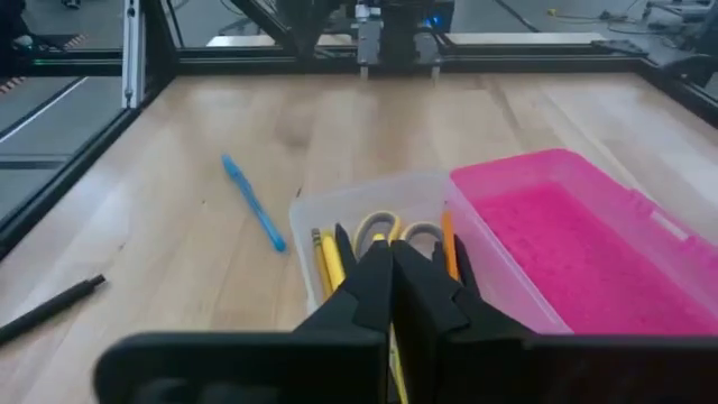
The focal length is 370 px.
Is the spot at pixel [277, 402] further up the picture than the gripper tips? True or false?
False.
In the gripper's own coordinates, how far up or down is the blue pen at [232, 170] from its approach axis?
It's 4.5 centimetres down.
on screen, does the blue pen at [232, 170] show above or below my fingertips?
In the camera image, the blue pen at [232, 170] is above the fingertips.
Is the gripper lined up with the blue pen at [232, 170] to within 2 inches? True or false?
False.
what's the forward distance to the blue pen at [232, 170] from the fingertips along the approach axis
Around 26.1 centimetres to go.
